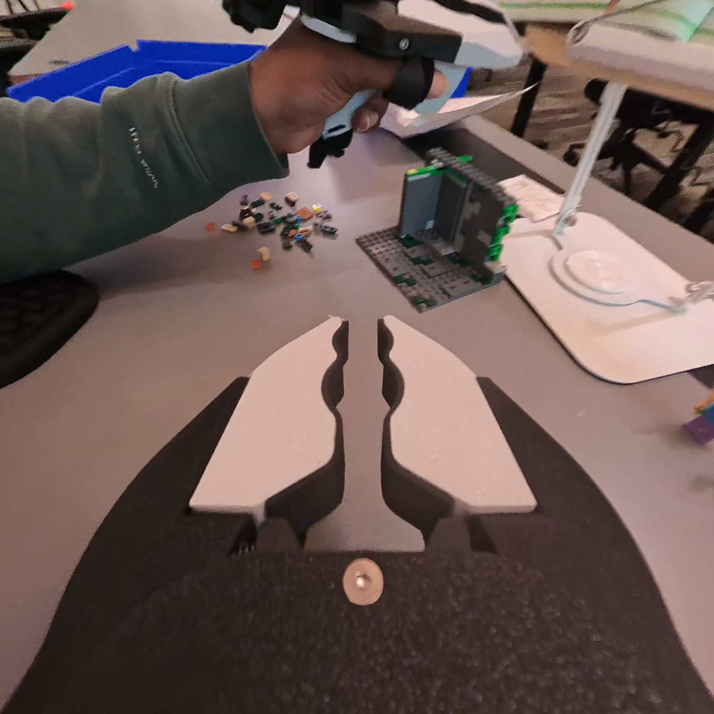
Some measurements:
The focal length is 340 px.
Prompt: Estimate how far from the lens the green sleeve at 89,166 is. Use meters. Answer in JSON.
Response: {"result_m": 0.243}

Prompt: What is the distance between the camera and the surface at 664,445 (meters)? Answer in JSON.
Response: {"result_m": 0.225}

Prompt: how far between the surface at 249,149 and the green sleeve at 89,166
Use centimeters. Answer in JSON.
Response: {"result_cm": 11.4}

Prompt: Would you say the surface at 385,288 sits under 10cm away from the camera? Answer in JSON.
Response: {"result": false}

